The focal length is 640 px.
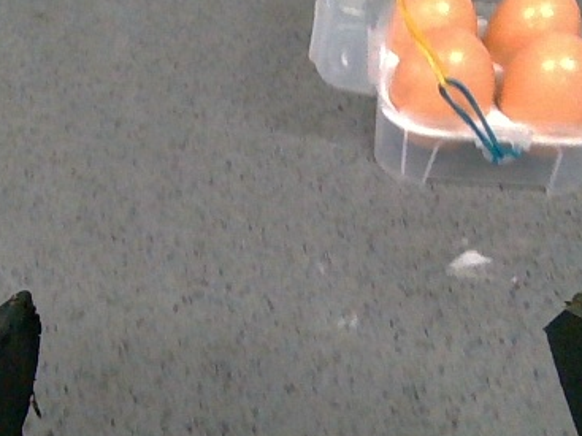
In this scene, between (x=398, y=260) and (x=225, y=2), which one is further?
(x=225, y=2)

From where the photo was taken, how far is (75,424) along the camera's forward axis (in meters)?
0.20

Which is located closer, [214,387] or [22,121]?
[214,387]

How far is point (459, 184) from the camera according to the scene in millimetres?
287

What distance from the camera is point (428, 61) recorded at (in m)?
0.25

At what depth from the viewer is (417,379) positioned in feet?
0.72

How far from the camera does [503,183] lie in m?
0.28

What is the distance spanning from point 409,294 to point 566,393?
0.14 m

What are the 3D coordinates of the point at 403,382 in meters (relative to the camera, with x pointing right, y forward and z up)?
(0.037, 0.218, -0.055)

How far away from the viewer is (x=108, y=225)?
26.5cm

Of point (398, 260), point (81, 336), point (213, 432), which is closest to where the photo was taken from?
point (213, 432)

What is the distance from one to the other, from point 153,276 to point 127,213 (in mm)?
38

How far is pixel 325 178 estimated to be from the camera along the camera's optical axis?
0.29m

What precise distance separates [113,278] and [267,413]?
0.08 m

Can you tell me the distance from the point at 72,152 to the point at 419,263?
6.67 inches

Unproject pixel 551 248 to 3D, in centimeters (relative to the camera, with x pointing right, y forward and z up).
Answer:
(10.3, 26.3, -1.2)

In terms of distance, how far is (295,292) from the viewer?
0.796ft

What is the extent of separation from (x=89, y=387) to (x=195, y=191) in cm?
10.1

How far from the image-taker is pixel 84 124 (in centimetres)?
31.6

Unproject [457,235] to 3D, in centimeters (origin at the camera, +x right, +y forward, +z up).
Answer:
(6.7, 26.6, -0.7)

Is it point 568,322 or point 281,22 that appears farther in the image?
point 281,22

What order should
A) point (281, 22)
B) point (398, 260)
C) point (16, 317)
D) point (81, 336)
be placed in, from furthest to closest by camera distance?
point (281, 22) → point (398, 260) → point (81, 336) → point (16, 317)

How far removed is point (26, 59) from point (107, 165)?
4.78 inches
